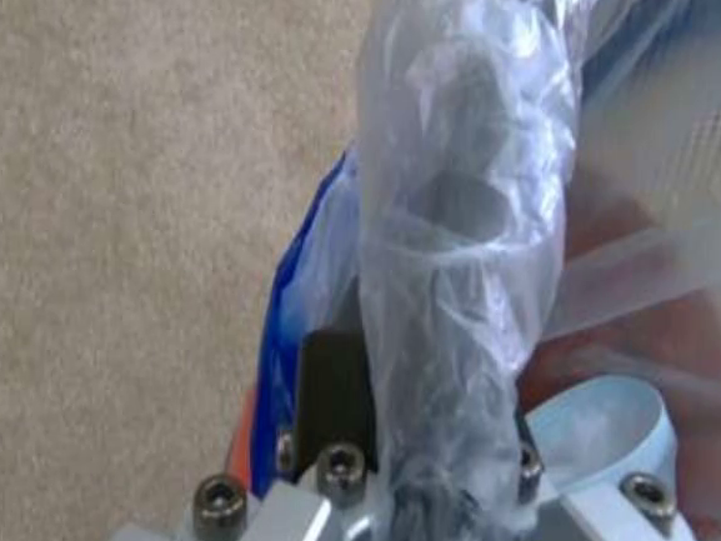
true distance the spot at (x=63, y=301) to the spot at (x=14, y=188) ... 8 centimetres
camera depth of the spot at (x=46, y=175) ... 49 centimetres
distance the spot at (x=238, y=295) to the spot at (x=225, y=190) ... 8 centimetres
Euclidean the spot at (x=40, y=432)–the spot at (x=46, y=175) ... 17 centimetres
the spot at (x=40, y=432) distance from viewpoint ... 41 centimetres
